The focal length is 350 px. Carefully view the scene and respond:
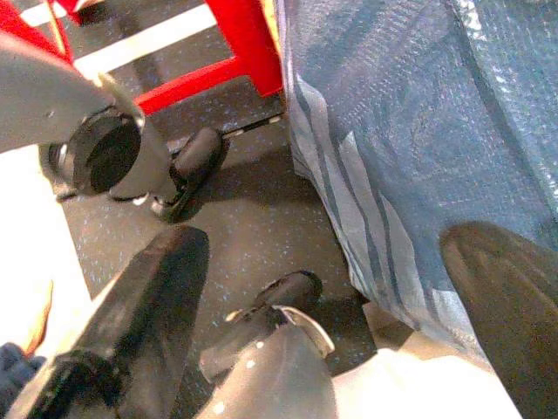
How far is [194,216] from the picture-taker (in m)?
0.68

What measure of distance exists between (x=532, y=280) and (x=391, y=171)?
0.565 ft

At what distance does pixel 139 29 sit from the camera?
0.76 metres

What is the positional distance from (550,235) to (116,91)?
0.31 meters

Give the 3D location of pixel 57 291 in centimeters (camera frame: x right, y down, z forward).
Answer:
(-47.7, 18.5, 75.6)

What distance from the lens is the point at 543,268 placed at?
68 mm

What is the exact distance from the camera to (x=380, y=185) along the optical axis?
10.27 inches

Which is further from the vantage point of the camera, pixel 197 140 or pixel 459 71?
pixel 197 140

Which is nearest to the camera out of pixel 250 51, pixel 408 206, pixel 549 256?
pixel 549 256

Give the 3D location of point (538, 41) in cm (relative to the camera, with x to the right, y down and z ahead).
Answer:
(8.9, -5.7, 12.1)

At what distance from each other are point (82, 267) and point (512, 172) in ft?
2.54

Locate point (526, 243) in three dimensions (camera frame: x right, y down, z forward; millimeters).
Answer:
(54, 8, 77)

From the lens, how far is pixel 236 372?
0.22m

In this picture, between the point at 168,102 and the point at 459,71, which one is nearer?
the point at 459,71

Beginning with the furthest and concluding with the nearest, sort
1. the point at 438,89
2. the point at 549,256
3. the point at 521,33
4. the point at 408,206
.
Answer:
the point at 408,206, the point at 438,89, the point at 521,33, the point at 549,256

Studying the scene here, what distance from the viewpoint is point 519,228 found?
15.7 centimetres

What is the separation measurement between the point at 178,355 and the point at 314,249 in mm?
578

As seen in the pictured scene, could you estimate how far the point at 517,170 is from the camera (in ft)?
0.47

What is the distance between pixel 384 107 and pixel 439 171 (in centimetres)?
5.4

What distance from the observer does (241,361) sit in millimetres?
238

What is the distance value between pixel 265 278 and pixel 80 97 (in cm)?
47.1

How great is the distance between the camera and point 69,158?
26.8 centimetres

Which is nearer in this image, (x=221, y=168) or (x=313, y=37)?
(x=313, y=37)
